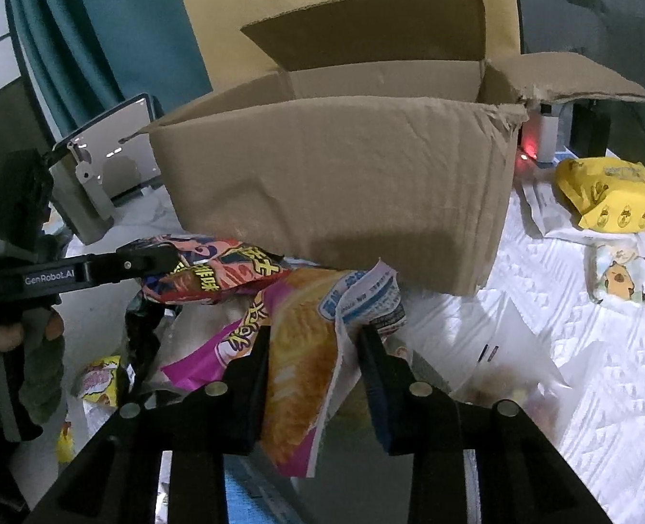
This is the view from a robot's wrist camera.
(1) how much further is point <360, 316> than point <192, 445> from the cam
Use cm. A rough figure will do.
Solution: 6
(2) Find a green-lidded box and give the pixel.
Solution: can't see any green-lidded box
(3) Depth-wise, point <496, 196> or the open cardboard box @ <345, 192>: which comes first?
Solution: point <496, 196>
